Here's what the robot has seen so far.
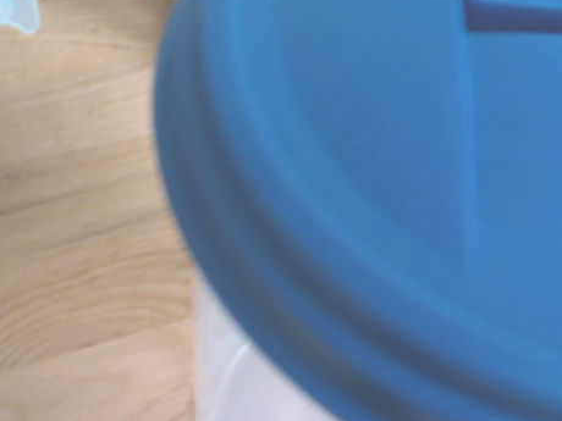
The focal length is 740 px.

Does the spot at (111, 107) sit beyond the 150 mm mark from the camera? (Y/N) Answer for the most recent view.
Y
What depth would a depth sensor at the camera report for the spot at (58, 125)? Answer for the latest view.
362 mm
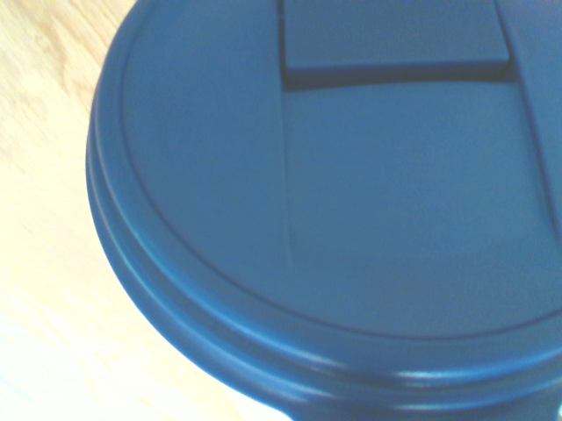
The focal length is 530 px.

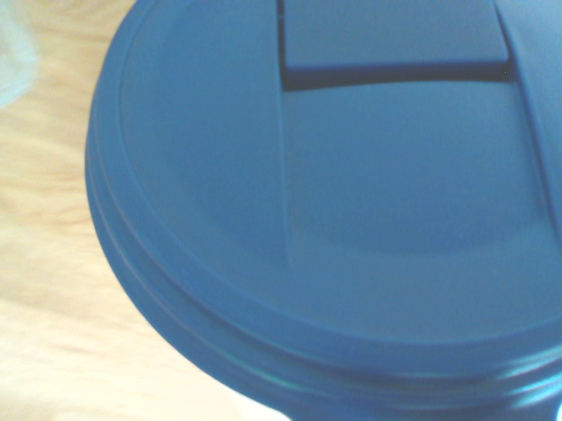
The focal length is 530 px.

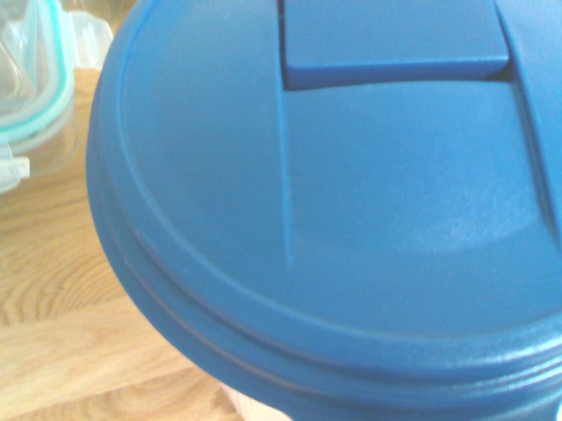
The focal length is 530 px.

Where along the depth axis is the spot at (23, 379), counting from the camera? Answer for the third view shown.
362 mm
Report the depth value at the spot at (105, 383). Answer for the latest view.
293 mm
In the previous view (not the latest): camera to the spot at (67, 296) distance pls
373 mm
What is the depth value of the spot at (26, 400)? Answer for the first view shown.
290 mm
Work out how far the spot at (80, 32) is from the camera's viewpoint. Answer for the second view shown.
297 mm
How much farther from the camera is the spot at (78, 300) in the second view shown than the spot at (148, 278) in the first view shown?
66 mm
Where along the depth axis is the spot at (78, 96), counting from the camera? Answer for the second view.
314 mm
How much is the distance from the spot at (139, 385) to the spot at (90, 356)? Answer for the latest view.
33 mm
